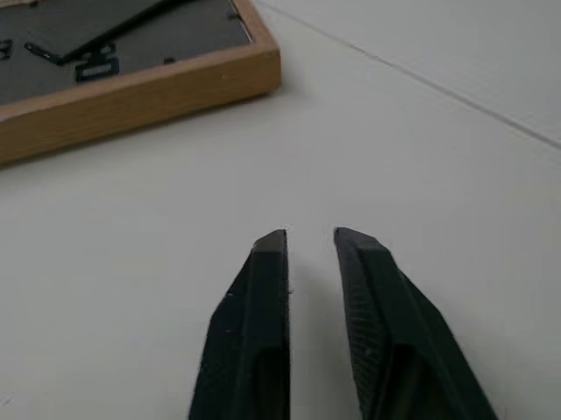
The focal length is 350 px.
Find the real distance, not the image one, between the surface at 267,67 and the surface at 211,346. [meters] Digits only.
0.132
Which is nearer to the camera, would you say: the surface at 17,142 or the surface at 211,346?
surface at 211,346
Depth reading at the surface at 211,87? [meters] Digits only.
0.156
